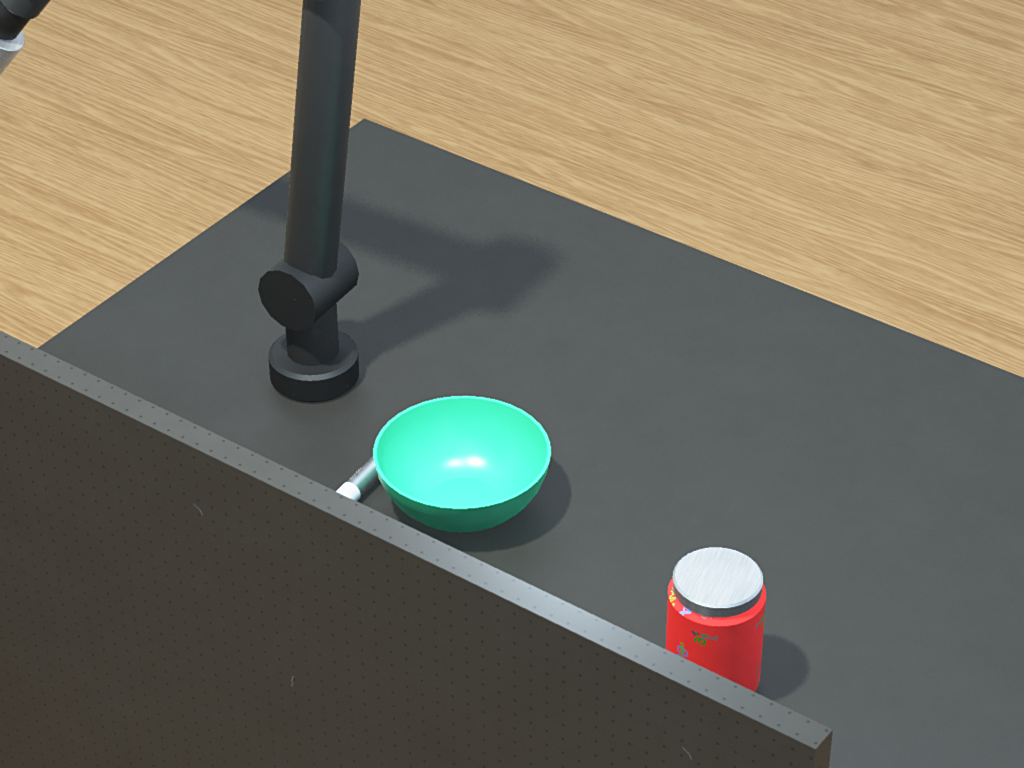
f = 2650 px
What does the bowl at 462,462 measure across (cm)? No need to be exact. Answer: Something like 17 centimetres.
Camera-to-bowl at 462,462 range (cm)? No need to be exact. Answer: The bowl at 462,462 sits about 262 centimetres away.
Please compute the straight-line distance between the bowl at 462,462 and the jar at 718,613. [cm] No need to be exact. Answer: Best guess: 42 centimetres.
